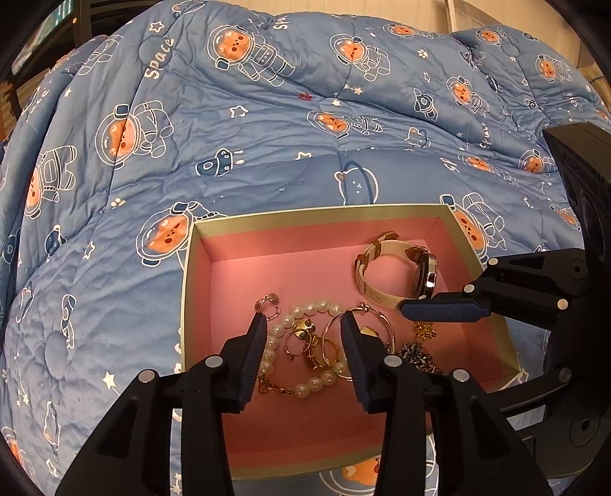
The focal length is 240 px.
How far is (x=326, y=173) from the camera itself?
22.6 centimetres

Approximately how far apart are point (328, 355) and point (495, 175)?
14.16 inches

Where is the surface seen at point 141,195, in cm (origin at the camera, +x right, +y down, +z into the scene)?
(-18.7, -7.0, 21.5)

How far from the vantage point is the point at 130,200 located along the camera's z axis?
20.9 centimetres

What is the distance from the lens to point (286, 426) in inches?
4.60

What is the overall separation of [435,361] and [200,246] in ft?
0.621

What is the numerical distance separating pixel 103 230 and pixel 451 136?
1.825 feet

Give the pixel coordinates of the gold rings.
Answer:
(306, 344)

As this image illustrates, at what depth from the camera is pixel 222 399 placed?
0.062m

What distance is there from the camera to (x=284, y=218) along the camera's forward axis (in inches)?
5.96

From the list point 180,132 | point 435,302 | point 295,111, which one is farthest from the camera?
point 295,111

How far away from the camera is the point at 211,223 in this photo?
14.1 centimetres

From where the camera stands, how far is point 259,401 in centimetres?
12.5

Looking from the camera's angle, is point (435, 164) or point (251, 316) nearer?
point (251, 316)

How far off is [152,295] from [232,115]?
24.8 cm

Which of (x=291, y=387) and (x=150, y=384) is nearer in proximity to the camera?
(x=150, y=384)

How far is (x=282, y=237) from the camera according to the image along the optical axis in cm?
16.8

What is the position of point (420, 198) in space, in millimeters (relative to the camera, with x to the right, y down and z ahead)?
(118, -60, 213)
